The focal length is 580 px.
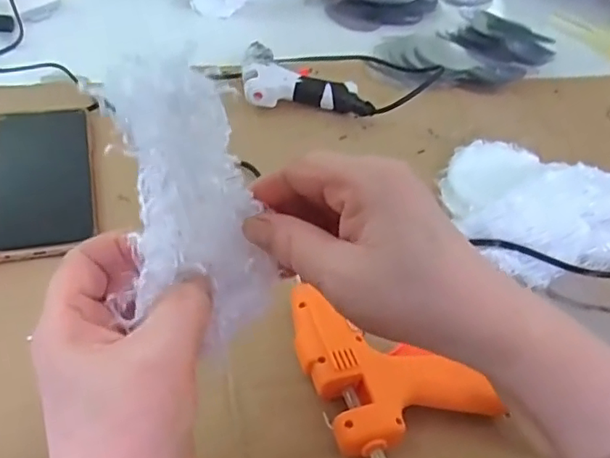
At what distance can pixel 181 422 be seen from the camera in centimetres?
20.9

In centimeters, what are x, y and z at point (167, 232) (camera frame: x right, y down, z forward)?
(-5.8, 0.2, 24.1)

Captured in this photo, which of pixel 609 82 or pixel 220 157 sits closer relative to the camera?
pixel 220 157

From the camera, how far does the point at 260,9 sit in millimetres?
749

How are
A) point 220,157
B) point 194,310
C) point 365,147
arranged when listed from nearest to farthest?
point 194,310 → point 220,157 → point 365,147

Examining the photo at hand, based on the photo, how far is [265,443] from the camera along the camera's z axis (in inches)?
12.60

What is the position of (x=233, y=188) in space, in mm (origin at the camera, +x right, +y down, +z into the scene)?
(-32, -18, 261)

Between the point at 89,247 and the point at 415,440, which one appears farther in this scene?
the point at 415,440

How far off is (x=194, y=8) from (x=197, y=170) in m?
0.544

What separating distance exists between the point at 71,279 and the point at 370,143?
367 mm

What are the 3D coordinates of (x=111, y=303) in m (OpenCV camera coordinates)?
(-0.084, 0.033, 0.250)

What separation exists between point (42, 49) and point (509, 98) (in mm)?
523

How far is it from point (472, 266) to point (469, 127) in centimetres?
38.6

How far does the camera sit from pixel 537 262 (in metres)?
0.439

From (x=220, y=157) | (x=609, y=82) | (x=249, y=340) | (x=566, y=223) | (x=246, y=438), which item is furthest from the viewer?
(x=609, y=82)

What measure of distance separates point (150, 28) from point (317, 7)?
21.9 cm

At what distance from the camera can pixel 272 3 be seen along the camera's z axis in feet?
2.499

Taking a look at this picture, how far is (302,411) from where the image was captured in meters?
0.332

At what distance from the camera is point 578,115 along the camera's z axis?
64.8 cm

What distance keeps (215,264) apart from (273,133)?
1.014 ft

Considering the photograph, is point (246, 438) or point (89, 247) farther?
point (246, 438)

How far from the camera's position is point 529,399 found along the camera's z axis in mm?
237

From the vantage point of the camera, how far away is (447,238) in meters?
0.233
